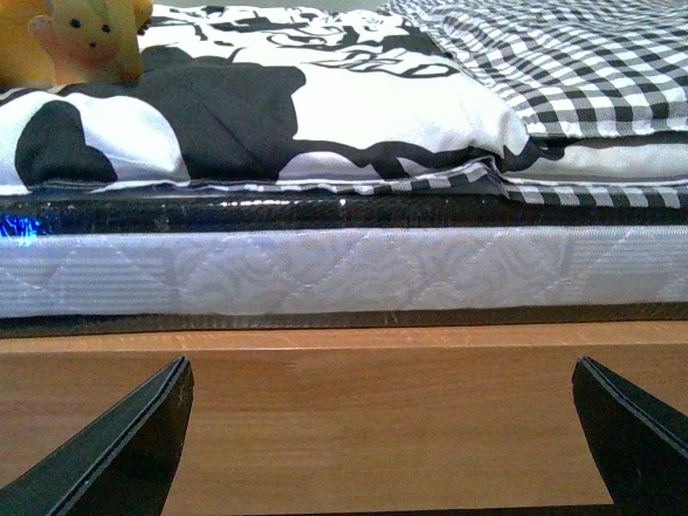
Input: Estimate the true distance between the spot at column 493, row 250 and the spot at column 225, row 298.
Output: 163 mm
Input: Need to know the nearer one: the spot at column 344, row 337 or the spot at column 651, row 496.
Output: the spot at column 651, row 496
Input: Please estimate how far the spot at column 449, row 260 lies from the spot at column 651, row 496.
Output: 207 mm
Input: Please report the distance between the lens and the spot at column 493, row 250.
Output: 278 mm
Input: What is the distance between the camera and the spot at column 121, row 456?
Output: 70 mm
